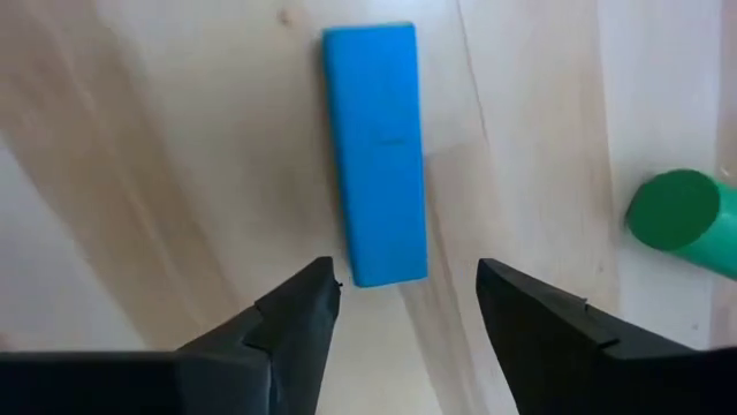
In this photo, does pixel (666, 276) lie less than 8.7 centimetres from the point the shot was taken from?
no
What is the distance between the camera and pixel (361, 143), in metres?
roughly 0.108 metres
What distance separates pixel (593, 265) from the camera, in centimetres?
roughly 14.9 centimetres
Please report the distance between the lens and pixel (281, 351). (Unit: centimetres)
roughly 6.7 centimetres
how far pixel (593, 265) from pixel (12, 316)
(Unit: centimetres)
roughly 20.7 centimetres
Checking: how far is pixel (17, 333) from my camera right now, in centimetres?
roughly 12.1 centimetres
